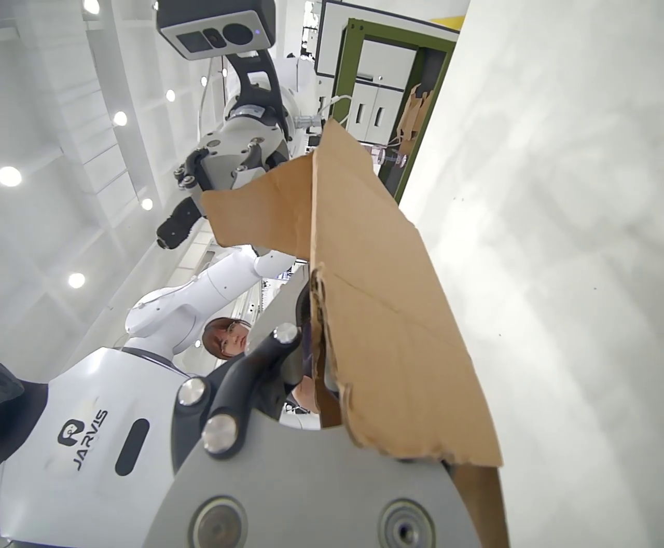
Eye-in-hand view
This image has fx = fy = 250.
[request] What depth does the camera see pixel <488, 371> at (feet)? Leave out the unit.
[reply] 0.9
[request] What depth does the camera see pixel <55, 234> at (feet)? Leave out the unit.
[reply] 11.5
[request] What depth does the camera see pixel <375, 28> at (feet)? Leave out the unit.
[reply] 2.1
